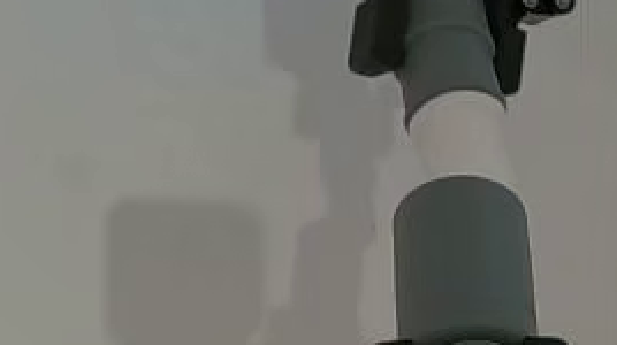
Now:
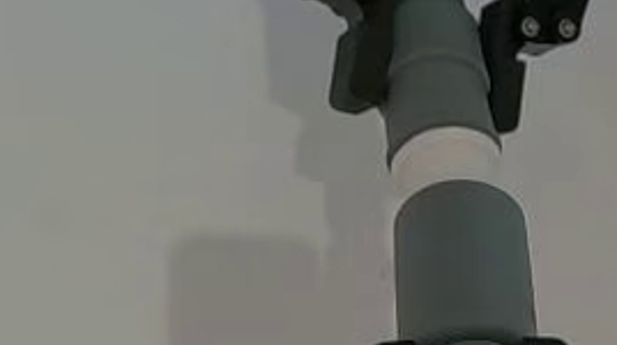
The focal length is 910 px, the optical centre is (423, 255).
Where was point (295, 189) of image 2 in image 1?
[293, 150]
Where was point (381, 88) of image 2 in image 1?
[398, 54]
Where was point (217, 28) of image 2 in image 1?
out of view
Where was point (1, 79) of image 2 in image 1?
[17, 43]
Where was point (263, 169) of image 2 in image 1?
[263, 131]
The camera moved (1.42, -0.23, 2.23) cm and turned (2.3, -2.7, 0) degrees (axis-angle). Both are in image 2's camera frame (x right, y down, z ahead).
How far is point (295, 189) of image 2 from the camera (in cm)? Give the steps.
Same point in image 1: (293, 150)
Lens distortion: small
Corrected for the turn = (293, 150) rotated by (-2.3, 2.7, 0) degrees = (337, 187)
Parallax in x = 337 - 295 = 42 px
Pixels from centre = 337 - 423 = -86 px
Depth = (focal length · move right - pixels from centre · move ahead) / parallax = (910 · 1.42 - (-86) · 2.23) / 42 = (1292.2 - (-191.78)) / 42 = 1483.98 / 42 = 35.3 cm
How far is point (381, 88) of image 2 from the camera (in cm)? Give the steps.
Same point in image 1: (398, 54)
Lens distortion: small
Corrected for the turn = (398, 54) rotated by (-2.3, 2.7, 0) degrees = (441, 92)
Parallax in x = 441 - 381 = 60 px
Pixels from centre = 441 - 423 = 18 px
Depth = (focal length · move right - pixels from centre · move ahead) / parallax = (910 · 1.42 - 18 · 2.23) / 60 = (1292.2 - 40.14) / 60 = 1252.06 / 60 = 20.9 cm
